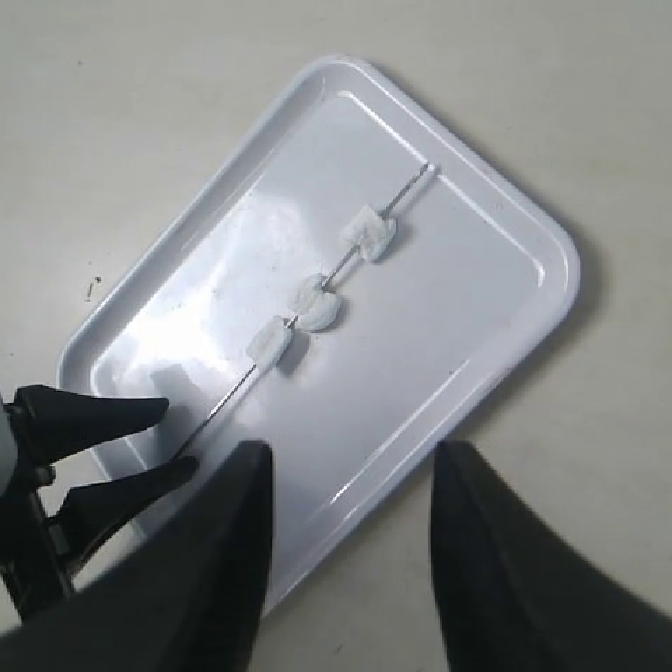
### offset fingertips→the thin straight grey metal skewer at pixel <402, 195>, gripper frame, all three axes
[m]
right by 0.026 / up by 0.004 / forward by 0.239

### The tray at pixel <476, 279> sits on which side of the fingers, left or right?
right

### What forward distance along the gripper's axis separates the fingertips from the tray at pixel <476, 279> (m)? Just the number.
0.202

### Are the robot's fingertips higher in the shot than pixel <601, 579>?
yes

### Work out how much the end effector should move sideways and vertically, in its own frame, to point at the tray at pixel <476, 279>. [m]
right by 0.058 / down by 0.028

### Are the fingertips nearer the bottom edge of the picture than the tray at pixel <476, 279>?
yes

